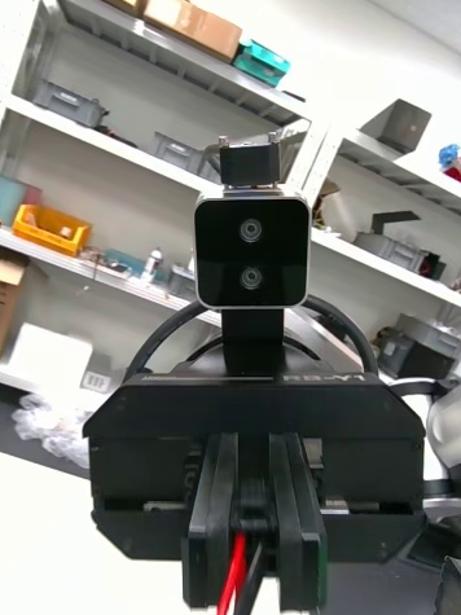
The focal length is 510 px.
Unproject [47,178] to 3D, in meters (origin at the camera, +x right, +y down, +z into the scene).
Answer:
(-0.931, -0.656, 2.621)

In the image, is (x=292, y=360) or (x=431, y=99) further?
(x=431, y=99)

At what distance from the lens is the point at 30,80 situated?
7.807ft

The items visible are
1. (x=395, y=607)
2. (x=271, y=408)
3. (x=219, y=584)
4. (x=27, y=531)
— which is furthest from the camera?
(x=395, y=607)

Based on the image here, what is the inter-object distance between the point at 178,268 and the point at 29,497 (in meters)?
1.818

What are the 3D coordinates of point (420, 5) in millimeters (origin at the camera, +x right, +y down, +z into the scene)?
(973, -1546, 2721)

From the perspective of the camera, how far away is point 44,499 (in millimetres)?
813

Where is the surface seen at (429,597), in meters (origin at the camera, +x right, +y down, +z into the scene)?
(0.952, 1.389, 2.320)

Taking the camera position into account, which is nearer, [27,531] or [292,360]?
[292,360]

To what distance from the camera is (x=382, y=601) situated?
2.134 meters

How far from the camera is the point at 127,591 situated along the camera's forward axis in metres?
0.682

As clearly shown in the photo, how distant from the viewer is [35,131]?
2.563m

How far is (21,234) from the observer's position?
2.332 metres

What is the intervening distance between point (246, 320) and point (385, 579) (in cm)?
257.5

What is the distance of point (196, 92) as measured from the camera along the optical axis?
260.4cm

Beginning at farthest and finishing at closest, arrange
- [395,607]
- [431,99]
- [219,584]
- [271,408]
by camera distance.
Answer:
1. [431,99]
2. [395,607]
3. [271,408]
4. [219,584]

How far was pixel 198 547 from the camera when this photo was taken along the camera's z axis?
0.118 m

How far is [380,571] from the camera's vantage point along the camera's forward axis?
2.373m

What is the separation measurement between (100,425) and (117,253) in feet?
8.436

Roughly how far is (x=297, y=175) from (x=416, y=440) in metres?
2.379

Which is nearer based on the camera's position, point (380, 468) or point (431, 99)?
point (380, 468)

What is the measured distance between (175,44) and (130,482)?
2.354 metres

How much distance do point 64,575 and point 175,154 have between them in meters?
1.956
